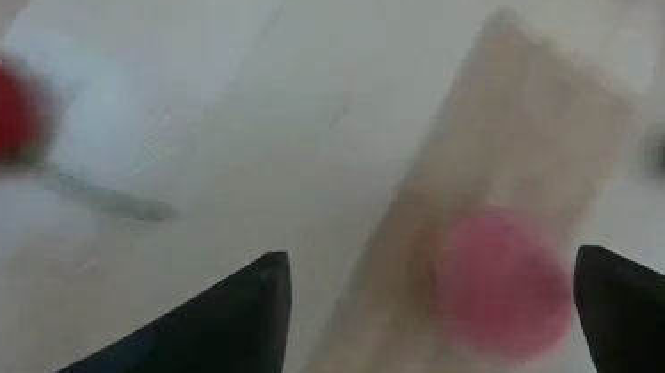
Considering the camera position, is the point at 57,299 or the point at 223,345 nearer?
the point at 223,345

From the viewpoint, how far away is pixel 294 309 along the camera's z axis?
130 millimetres

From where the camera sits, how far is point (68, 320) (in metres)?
0.122

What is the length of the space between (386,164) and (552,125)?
0.044 meters

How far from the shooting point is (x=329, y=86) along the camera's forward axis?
13.2 centimetres

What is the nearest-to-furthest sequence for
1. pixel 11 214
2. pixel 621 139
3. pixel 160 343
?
pixel 160 343 < pixel 11 214 < pixel 621 139

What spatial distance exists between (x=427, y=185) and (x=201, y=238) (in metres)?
0.053

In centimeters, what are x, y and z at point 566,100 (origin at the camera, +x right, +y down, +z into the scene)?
(6.0, -2.2, 14.1)

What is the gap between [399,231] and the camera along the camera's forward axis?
13.4 cm

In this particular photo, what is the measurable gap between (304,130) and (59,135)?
0.166 feet

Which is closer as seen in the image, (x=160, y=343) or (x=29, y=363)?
(x=160, y=343)

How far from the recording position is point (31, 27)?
12.2 centimetres

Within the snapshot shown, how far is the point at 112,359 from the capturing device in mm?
67

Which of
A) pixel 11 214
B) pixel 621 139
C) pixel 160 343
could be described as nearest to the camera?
pixel 160 343

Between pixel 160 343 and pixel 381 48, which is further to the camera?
pixel 381 48

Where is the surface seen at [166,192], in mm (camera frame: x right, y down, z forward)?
(-35, 1, 126)

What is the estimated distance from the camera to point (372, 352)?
132 mm

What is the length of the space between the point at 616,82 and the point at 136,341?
13.0 centimetres

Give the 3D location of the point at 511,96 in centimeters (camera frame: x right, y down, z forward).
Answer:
(4.4, -2.2, 13.9)

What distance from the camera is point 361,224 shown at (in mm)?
133

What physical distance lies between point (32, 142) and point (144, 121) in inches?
0.84

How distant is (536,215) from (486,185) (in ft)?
0.050

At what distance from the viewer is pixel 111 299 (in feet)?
0.406
